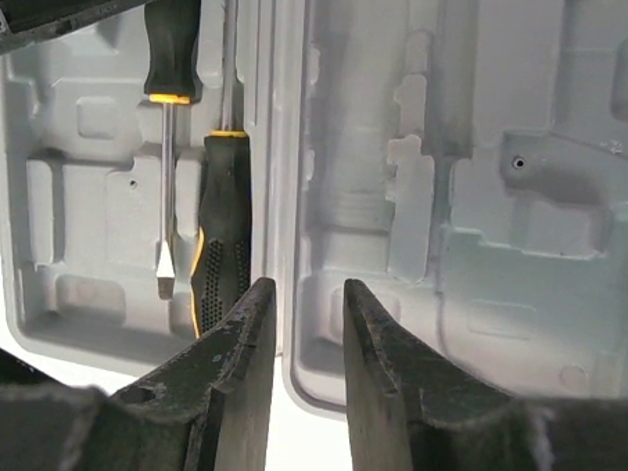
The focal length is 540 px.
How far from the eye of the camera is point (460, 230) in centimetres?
17.4

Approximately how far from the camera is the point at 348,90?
0.187 meters

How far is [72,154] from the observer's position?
0.743 feet

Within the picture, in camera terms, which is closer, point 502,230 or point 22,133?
point 502,230

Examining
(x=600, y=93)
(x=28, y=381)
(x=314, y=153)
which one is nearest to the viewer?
(x=600, y=93)

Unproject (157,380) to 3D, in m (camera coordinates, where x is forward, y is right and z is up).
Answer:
(0.081, -0.023, -0.022)

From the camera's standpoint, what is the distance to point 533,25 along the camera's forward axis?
156 mm

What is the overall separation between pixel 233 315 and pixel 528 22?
0.394ft

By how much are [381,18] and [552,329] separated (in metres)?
0.118

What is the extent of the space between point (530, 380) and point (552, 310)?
0.088ft

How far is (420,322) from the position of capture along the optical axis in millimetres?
192

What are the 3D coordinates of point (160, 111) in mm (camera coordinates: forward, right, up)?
(206, -59, 47)

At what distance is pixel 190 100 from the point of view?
195 millimetres

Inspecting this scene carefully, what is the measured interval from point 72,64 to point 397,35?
0.438 ft

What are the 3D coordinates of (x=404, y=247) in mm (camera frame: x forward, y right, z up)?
(178, 30, -4)

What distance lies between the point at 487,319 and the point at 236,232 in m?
0.091

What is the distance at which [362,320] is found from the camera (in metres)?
0.109

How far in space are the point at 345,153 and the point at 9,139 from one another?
5.42 inches

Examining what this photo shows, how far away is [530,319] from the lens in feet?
0.588

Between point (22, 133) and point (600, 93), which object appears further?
point (22, 133)

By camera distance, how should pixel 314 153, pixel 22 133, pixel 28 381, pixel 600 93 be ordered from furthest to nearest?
pixel 28 381 → pixel 22 133 → pixel 314 153 → pixel 600 93

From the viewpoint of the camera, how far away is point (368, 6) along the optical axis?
181 millimetres
